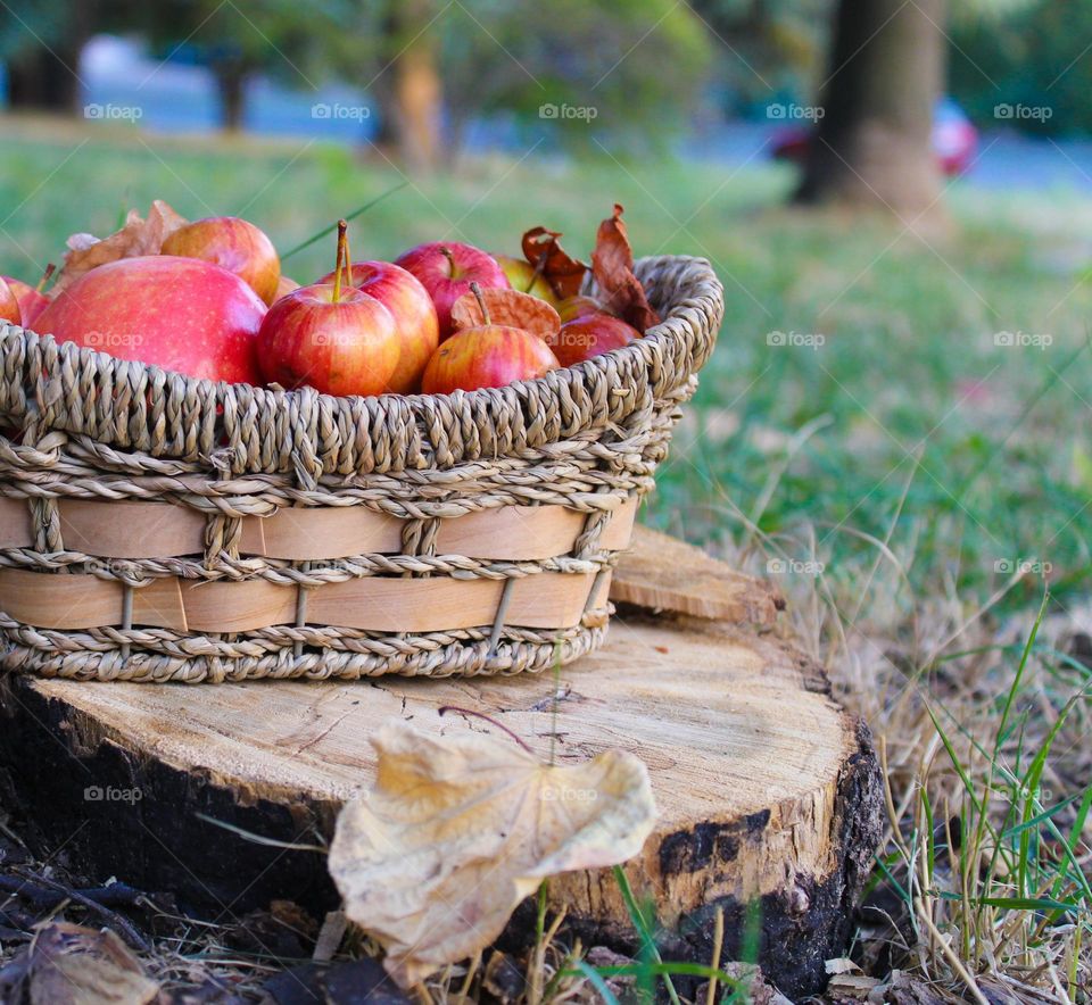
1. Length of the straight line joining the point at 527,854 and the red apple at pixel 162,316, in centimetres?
24.2 cm or so.
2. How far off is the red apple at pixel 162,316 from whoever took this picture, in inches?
Its depth is about 27.0 in.
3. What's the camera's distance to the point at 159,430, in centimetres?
Its depth is about 63.0 cm.
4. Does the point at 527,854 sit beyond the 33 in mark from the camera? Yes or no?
No.
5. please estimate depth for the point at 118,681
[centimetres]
Approximately 67.2 cm.
